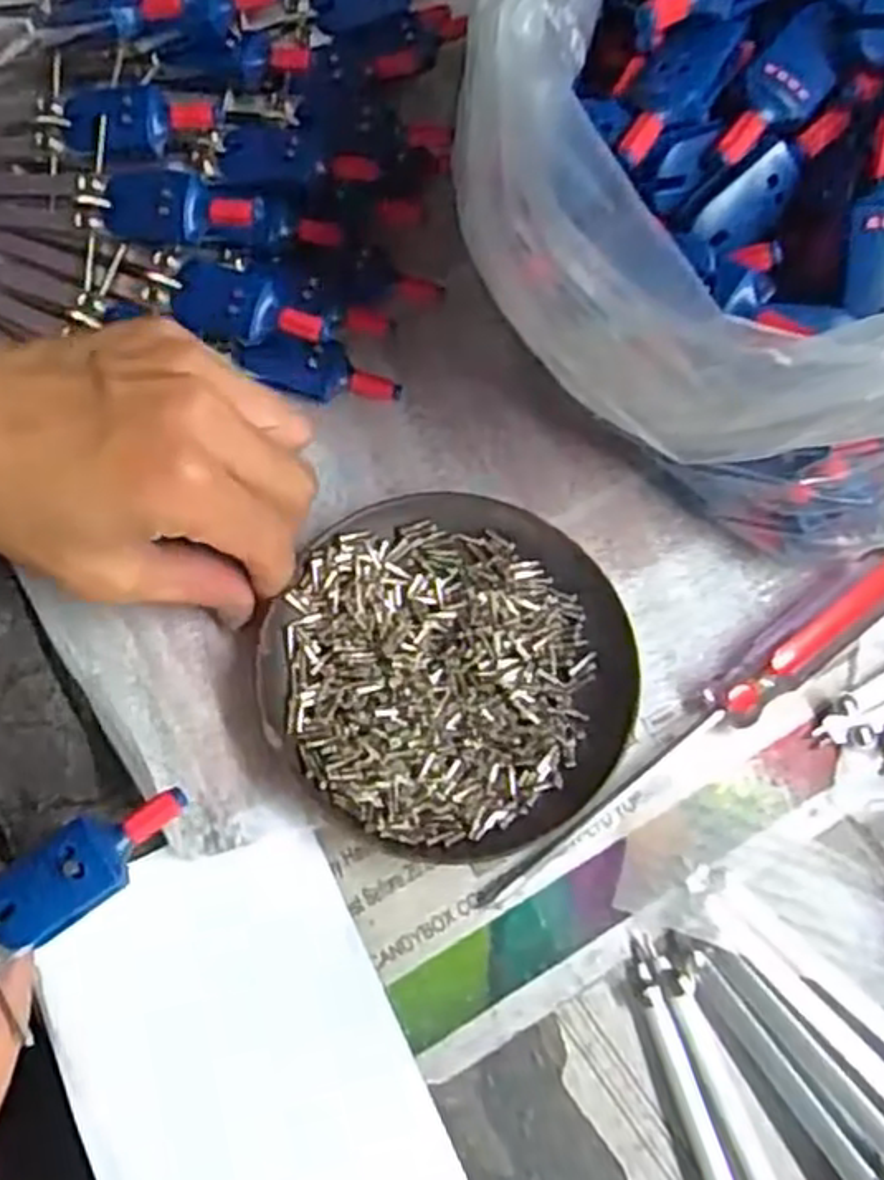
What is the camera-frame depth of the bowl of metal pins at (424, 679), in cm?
32.8
